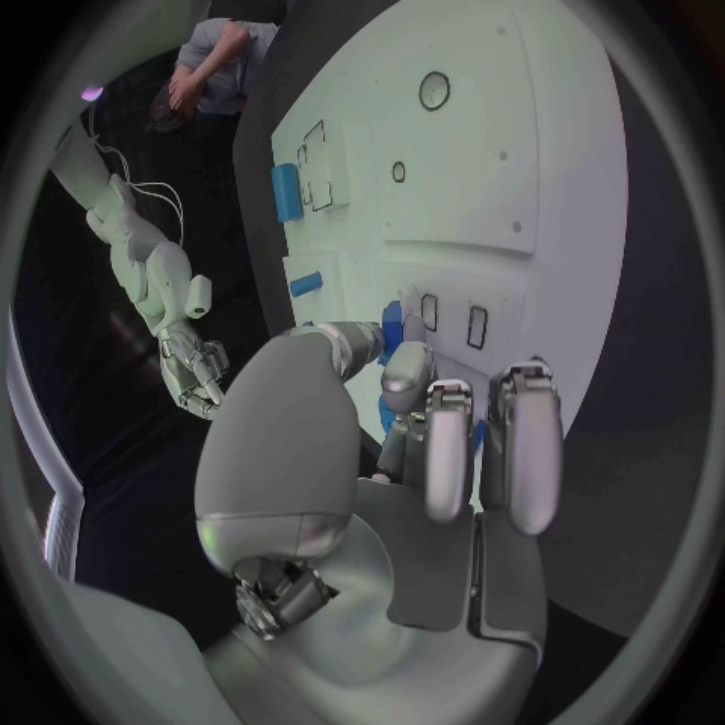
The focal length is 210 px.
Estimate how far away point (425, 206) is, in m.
0.12
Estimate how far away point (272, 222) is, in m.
0.31
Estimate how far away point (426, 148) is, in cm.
9.9
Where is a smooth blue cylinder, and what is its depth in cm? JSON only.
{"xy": [286, 185], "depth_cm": 18.9}
